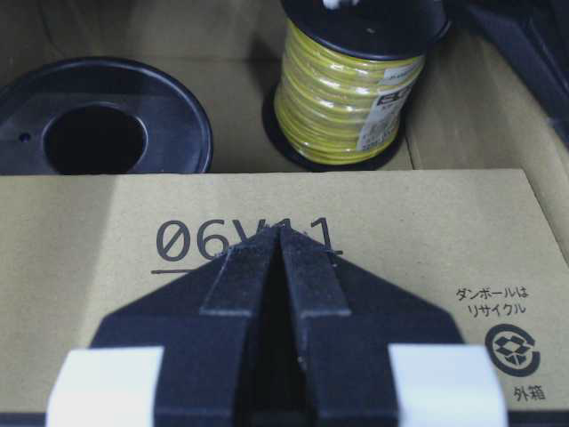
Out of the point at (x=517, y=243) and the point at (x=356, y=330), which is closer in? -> The point at (x=356, y=330)
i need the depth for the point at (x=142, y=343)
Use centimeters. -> 8.7 centimeters
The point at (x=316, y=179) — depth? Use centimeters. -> 17.1 centimeters
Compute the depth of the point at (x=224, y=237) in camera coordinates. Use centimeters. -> 15.8 centimeters
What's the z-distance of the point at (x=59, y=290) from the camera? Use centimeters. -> 14.5 centimeters
